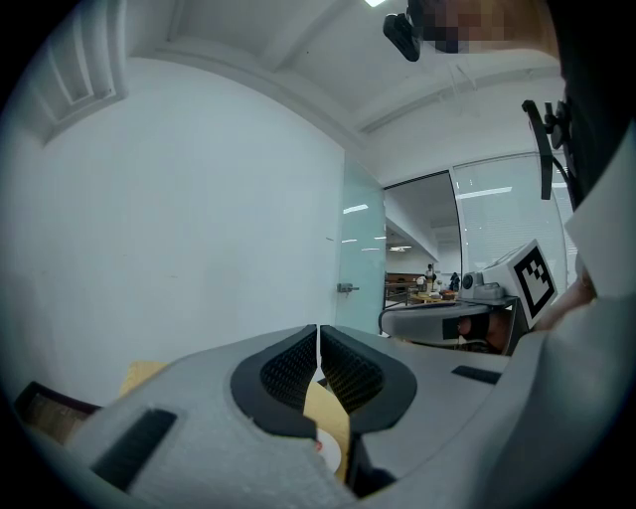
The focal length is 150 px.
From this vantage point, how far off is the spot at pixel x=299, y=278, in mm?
I'd estimate 1049mm.
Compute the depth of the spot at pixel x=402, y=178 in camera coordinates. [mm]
Its depth is about 1671mm.
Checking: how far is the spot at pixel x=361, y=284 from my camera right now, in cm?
That's 138cm.
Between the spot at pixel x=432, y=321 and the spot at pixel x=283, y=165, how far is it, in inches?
I get 47in.
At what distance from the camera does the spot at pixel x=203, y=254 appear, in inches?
Somewhere near 27in.
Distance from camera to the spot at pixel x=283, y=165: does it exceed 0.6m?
yes
